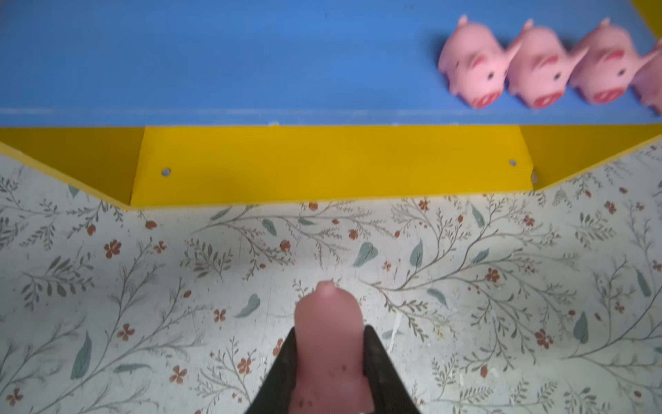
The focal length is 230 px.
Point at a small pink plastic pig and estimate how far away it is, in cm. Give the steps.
Location: (474, 61)
Edge pixels: (444, 46), (504, 81)
Size in pixels = √((504 - 444)² + (81 - 46)²) = 69 px
Real size ≈ 4.2 cm
Depth = focal length × real size / size in pixels = 230 × 4.2 / 69 = 14.0 cm
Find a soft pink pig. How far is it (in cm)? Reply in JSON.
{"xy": [603, 74], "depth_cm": 15.3}
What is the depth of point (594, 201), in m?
0.31
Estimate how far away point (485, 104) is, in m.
0.15
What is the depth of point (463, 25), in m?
0.15
